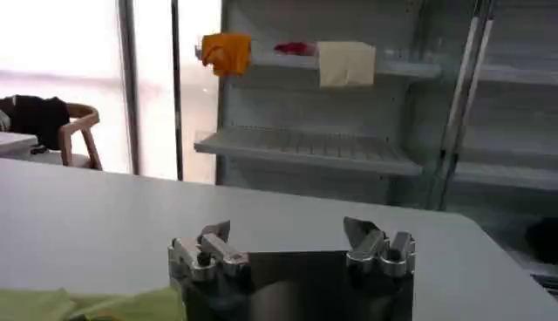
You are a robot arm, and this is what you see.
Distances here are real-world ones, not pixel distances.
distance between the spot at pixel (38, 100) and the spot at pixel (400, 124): 201 centimeters
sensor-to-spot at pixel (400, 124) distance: 141 centimeters
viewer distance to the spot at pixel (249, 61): 108 centimeters
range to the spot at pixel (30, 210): 47 centimeters
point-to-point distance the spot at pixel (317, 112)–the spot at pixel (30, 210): 120 centimeters
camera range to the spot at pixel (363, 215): 54 centimeters
